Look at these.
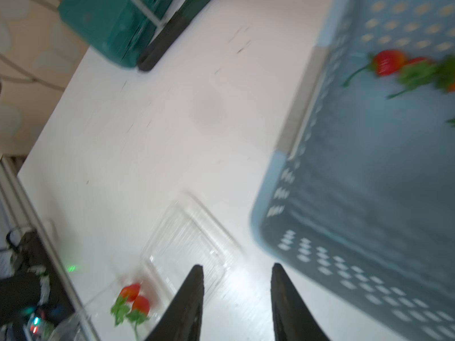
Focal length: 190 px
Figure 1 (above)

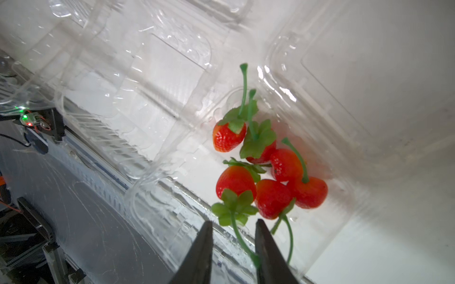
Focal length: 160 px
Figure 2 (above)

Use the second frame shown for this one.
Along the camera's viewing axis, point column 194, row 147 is 15 centimeters out.
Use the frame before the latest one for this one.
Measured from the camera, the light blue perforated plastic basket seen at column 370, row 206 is 18 centimeters away.
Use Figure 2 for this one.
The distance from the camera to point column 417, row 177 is 10 centimeters.
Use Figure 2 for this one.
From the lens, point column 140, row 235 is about 25 centimeters away.
